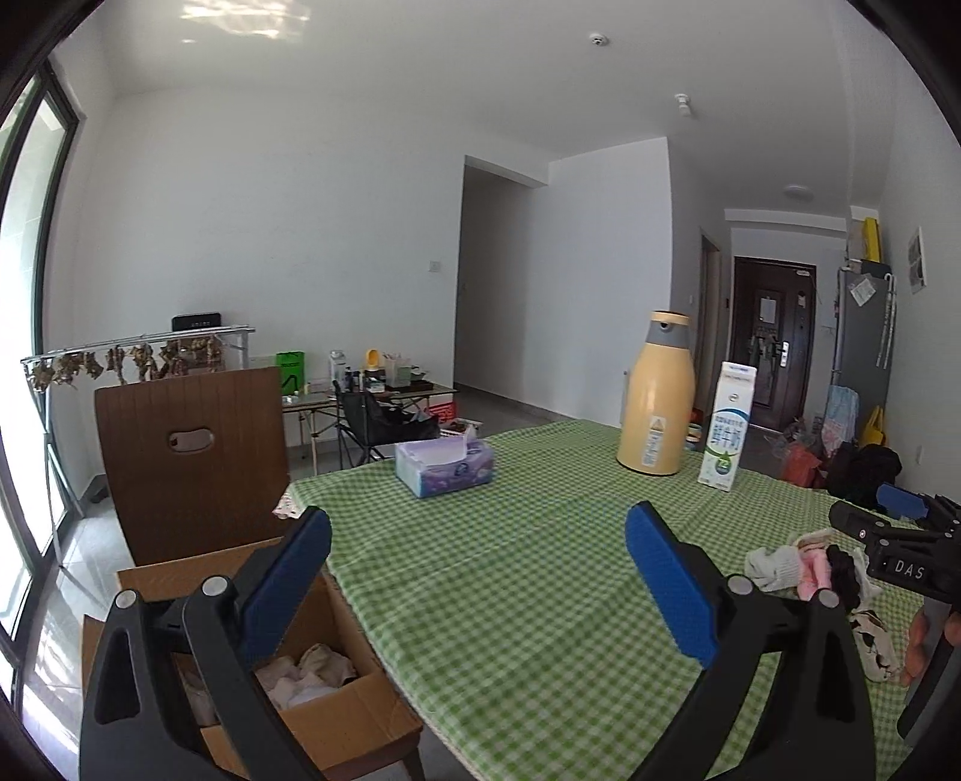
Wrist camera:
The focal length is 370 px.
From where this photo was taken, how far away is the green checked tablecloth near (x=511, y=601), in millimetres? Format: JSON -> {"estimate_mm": 338}
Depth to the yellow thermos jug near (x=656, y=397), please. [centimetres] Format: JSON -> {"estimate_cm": 63.6}
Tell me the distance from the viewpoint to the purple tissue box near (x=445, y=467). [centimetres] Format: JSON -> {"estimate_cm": 55.0}
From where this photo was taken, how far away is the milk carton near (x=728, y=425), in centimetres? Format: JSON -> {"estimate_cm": 56.5}
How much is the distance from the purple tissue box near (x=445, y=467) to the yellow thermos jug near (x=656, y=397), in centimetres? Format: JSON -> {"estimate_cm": 40.8}
